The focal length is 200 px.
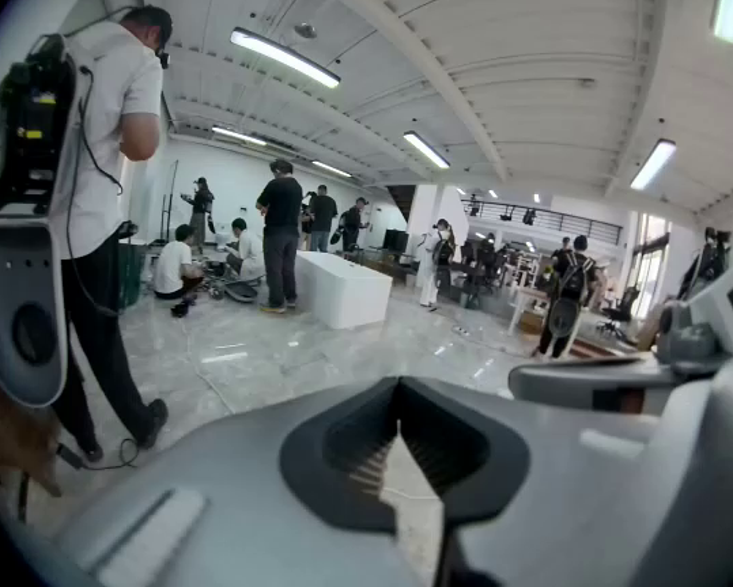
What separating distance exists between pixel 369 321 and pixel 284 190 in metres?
1.468

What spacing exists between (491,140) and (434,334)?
8.611ft

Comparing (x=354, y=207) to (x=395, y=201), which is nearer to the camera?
(x=354, y=207)

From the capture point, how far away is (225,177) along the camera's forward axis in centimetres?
290.6

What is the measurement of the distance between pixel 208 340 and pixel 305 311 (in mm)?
962

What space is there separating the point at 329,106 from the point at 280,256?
2155 mm

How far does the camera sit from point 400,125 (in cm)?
229.1

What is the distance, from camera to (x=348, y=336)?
1.844 metres

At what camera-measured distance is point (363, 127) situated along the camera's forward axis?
2470mm

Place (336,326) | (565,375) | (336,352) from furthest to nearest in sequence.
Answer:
(336,326) > (336,352) > (565,375)

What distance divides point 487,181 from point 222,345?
4.143 meters

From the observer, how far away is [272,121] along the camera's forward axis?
8.289 ft

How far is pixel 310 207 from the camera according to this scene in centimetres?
294.2

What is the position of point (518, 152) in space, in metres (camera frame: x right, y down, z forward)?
(2.098, -1.964, 2.015)

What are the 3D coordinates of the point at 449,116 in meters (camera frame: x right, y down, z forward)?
(0.948, -2.133, 1.818)

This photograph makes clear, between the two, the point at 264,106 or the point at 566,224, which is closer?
the point at 264,106

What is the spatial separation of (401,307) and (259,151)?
3.679 metres

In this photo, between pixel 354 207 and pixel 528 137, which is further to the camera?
pixel 354 207

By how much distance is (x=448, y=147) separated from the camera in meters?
2.500

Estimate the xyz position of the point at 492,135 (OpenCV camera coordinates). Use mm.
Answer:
(1581, -2029, 1880)

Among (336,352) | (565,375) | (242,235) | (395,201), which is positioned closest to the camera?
(565,375)

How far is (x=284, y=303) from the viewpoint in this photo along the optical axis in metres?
1.983

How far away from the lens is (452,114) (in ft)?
5.838
